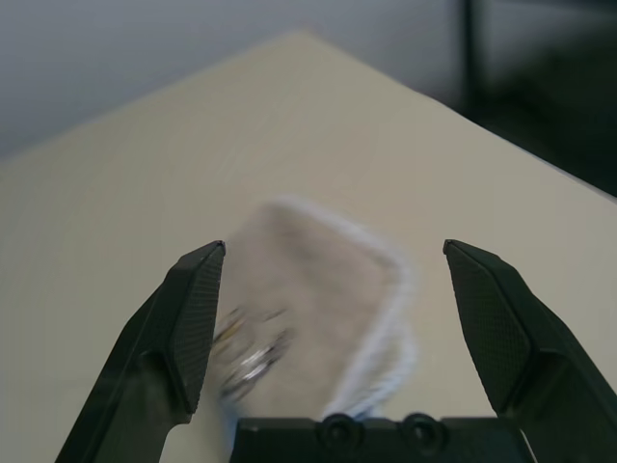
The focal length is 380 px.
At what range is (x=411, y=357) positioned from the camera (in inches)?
10.27

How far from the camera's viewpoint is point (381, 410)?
23.9 cm

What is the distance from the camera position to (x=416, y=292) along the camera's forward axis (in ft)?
0.967

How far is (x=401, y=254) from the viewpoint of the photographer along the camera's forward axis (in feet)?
1.058
